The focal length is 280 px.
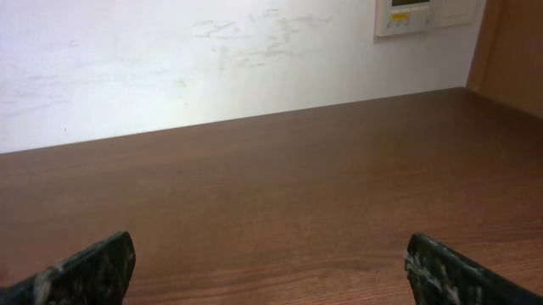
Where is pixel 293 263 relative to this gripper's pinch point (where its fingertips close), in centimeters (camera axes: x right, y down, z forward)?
(2.5, 8.2, 18.9)

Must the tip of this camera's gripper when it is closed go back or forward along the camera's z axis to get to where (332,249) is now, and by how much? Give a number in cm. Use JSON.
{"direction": "forward", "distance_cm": 19.8}

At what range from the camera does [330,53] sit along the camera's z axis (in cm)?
57.7

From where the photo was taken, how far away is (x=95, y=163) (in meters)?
0.515

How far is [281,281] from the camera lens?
267 millimetres

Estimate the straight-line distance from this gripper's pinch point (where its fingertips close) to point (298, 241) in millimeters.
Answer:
226

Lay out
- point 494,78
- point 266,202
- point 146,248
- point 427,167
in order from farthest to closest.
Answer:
point 494,78
point 427,167
point 266,202
point 146,248

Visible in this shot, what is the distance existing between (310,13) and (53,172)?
0.570 metres

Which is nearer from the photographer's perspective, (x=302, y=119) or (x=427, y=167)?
(x=427, y=167)

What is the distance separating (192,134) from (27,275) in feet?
1.127

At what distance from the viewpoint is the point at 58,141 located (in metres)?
0.597

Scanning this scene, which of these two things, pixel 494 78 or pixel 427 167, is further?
pixel 494 78

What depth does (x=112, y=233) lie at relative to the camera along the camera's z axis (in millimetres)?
349

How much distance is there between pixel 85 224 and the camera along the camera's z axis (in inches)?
14.60

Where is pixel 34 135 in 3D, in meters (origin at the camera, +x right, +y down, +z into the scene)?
(-0.503, -0.033, 0.584)

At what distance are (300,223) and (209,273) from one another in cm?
11.7

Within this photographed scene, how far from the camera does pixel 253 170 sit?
439 millimetres

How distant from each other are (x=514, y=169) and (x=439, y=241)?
0.627ft

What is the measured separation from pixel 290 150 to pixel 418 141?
217mm

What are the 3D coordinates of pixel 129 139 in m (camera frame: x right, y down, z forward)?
(-0.302, -0.026, 0.593)

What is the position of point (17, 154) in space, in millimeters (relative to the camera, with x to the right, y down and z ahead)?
(-541, 7, 586)

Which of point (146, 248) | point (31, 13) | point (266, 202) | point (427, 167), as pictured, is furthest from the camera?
point (31, 13)

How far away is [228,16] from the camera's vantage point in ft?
1.706

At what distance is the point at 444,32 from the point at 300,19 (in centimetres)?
31.6

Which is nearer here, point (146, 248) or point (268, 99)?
point (146, 248)

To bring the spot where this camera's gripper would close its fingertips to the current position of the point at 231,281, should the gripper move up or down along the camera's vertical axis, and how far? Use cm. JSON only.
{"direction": "down", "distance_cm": 9.5}

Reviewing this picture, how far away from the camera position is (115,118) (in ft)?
1.926
